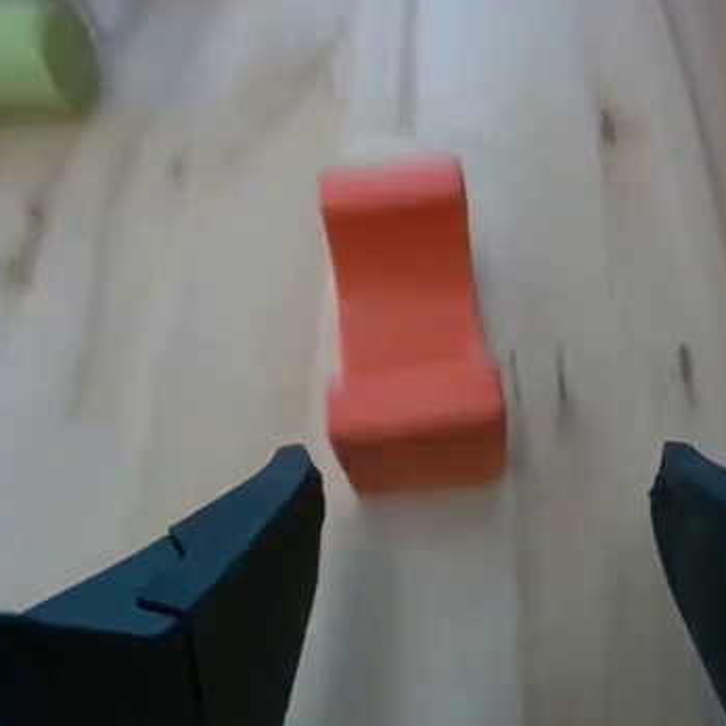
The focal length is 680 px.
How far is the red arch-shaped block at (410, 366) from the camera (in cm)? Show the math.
Physical size: about 6.7 cm
Opposite edges: (391, 161), (422, 488)
Size in pixels = sqrt((422 - 391)^2 + (488 - 161)^2) = 328 px
Depth = focal length * physical size / size in pixels = 680 * 6.7 / 328 = 13.9 cm
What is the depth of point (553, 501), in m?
0.133
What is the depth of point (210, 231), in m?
0.174
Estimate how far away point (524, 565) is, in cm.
12.7
